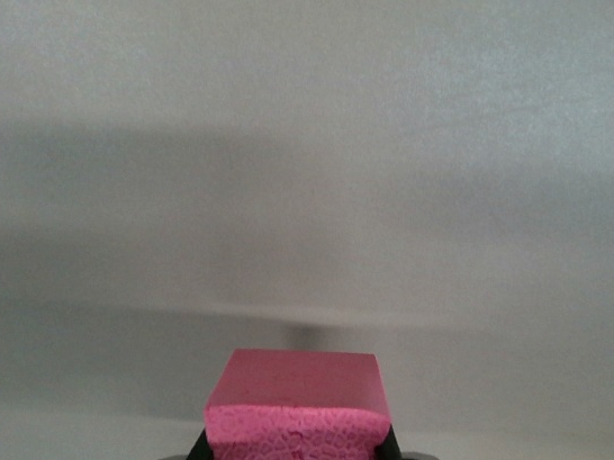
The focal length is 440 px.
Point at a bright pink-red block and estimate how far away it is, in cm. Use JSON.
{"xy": [297, 421], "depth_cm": 13.0}
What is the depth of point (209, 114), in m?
0.190
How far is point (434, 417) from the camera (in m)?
0.238
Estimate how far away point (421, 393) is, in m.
0.233
